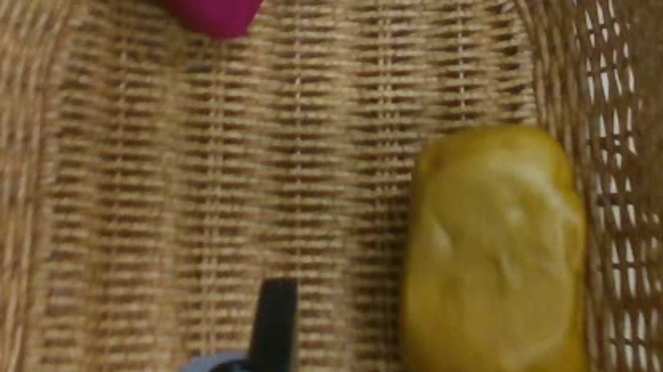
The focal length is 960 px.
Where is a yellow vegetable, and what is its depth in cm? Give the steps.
Position in the image: (492, 289)
Opposite edges: (404, 282), (582, 282)
Size in pixels = 582 - 404 = 178 px
True size ≈ 5.0 cm
Depth = focal length × true size / size in pixels = 960 × 5.0 / 178 = 27.0 cm
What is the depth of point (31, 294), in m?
0.322
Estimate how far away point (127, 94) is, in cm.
34.4
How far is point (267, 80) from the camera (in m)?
0.345
